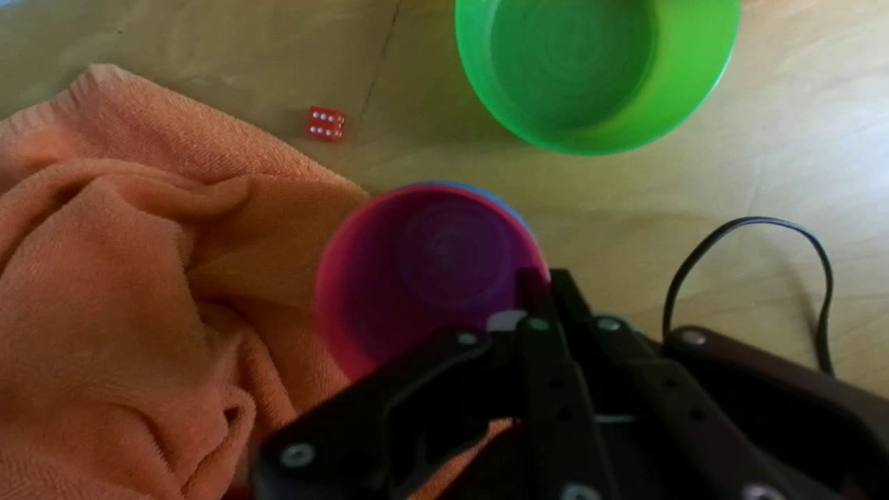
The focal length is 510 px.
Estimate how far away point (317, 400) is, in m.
0.267
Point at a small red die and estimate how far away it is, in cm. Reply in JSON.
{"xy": [326, 123], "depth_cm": 25.8}
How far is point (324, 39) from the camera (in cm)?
26.6
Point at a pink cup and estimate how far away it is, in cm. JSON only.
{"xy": [375, 278], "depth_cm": 20.3}
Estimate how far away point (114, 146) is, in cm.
27.2
